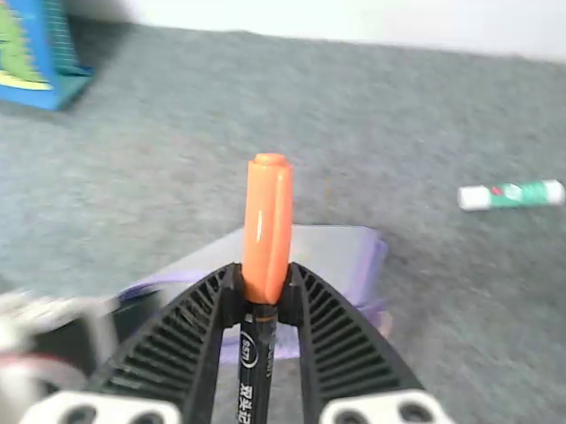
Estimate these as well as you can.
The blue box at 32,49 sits 19.5 in from the camera.
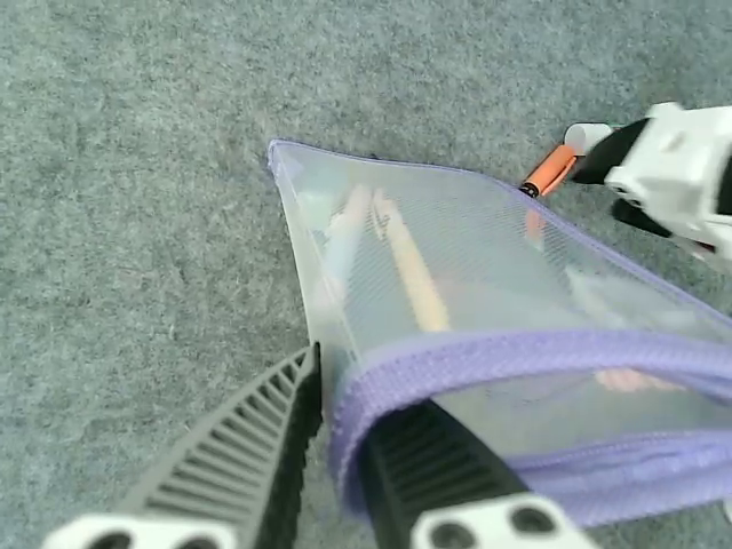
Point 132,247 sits 9.9 in from the camera.
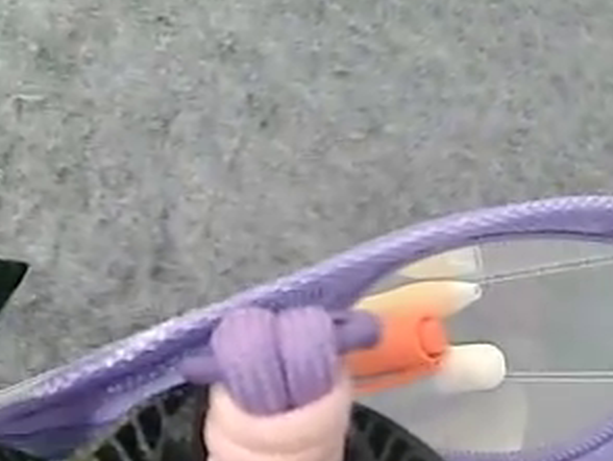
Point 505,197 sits 15.5 in from the camera.
